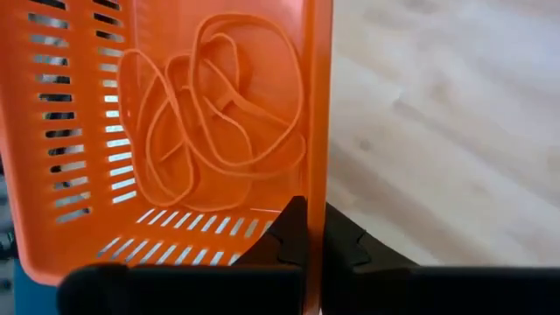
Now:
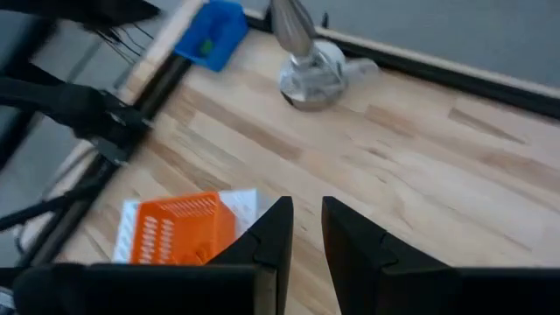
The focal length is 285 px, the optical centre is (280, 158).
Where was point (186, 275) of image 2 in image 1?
on the gripper
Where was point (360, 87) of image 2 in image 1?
out of view
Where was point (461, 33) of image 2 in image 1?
out of view
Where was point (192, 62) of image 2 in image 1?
out of view
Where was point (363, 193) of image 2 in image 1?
[389, 70]
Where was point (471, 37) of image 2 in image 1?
out of view
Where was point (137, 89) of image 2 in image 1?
out of view
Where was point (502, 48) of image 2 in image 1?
out of view
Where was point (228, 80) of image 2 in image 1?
out of view
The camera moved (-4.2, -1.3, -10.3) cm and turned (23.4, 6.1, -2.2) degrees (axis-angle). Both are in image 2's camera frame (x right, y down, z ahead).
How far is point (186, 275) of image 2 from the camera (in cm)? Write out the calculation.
Same point in image 1: it moves with the camera, so can't triangulate
Depth ≈ 3.4 cm
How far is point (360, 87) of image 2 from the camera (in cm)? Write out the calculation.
Same point in image 1: out of view, so can't triangulate
Depth ≈ 50.4 cm
